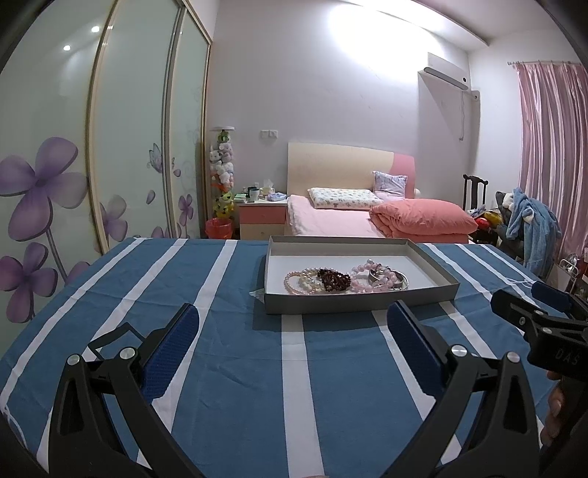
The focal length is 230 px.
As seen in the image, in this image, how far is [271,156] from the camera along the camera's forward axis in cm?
220.9

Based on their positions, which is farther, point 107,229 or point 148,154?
point 148,154

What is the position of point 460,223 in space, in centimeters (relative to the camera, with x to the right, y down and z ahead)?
(112.1, -10.1, 121.5)

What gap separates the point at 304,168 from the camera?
7.290 feet

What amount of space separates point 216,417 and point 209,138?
233.0 cm

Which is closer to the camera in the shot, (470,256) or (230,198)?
(470,256)

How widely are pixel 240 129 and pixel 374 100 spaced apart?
58.53 inches

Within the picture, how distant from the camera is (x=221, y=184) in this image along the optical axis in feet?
6.813

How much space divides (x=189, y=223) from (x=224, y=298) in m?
1.760

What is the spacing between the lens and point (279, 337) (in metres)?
0.256

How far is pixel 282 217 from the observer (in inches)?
82.02

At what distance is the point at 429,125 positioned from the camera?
217.7 cm

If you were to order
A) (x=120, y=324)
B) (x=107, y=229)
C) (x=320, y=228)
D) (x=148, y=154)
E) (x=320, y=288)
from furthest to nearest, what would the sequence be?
1. (x=320, y=228)
2. (x=148, y=154)
3. (x=107, y=229)
4. (x=320, y=288)
5. (x=120, y=324)

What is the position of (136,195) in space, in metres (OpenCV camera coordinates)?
(-0.876, -0.241, 1.034)

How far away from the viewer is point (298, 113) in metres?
2.071

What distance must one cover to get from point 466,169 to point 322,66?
236.2 centimetres

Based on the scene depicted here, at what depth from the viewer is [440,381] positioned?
0.174 feet

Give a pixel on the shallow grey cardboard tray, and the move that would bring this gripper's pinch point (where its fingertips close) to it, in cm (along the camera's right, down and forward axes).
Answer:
(358, 305), offset (9.0, 5.7, 16.6)
